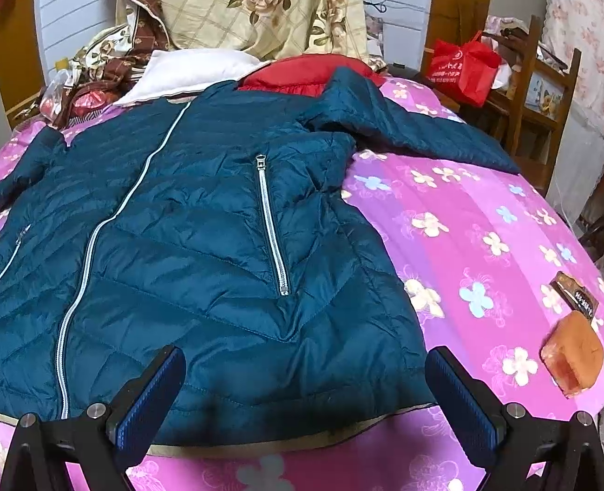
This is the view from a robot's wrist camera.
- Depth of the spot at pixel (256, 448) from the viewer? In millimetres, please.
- approx. 145 millimetres
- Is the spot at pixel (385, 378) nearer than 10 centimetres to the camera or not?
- no
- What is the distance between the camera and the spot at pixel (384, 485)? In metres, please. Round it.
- approx. 0.13 metres
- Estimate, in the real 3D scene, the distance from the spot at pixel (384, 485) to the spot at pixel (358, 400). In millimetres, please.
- approx. 67 millimetres
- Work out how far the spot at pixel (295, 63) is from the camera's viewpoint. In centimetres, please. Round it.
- approx. 62 centimetres
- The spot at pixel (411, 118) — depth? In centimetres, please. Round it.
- approx. 47 centimetres
